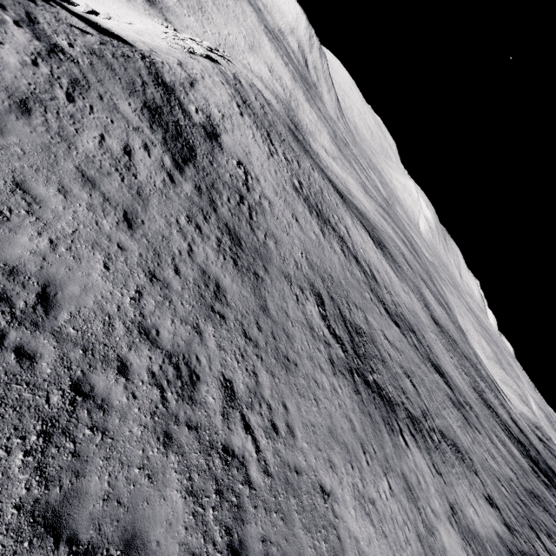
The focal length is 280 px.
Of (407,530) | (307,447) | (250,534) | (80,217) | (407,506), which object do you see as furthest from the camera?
(407,506)

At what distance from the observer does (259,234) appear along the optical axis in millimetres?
16750

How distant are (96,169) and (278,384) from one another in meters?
10.3

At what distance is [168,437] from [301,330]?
8642 millimetres

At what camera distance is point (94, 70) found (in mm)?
12875

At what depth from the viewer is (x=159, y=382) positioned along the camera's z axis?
7445 mm

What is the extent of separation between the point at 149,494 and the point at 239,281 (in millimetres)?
8257

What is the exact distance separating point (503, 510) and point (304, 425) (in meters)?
21.5

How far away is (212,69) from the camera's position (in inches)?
1137

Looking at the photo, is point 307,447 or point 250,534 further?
point 307,447

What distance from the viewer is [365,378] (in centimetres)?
1639

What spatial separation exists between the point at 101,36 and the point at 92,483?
71.5ft

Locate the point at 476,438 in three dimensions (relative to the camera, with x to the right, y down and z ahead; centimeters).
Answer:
(1910, 1542, 2675)

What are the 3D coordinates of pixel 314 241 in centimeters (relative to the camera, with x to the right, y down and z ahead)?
(308, -315, 2373)

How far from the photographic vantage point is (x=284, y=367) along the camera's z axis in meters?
11.6

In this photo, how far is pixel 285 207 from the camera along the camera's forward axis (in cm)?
2272

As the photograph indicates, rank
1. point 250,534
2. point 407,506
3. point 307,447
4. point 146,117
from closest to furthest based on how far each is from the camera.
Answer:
point 250,534, point 307,447, point 407,506, point 146,117

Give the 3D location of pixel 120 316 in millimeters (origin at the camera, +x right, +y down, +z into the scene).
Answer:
(-4345, 1065, 7660)

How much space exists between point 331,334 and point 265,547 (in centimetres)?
1069

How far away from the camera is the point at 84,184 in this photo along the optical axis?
30.2 feet

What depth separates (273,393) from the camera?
33.7 feet

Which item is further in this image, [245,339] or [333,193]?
[333,193]

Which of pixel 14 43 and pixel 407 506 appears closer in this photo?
pixel 14 43
